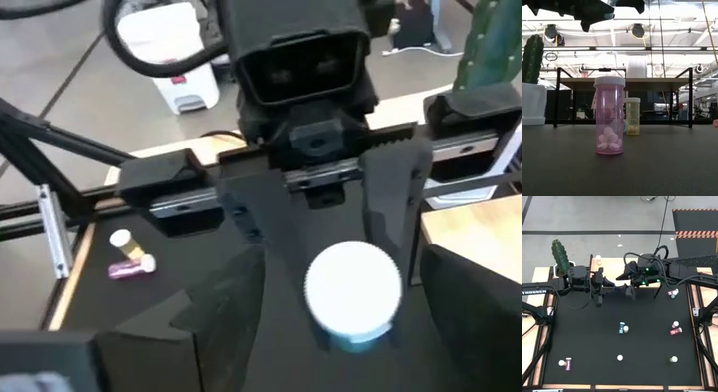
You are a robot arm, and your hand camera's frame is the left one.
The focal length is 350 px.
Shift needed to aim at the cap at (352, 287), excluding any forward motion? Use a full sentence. Lining the jaws up with the cap at (352, 287) requires a translation of 0.003 meters to the right and 0.005 meters down.
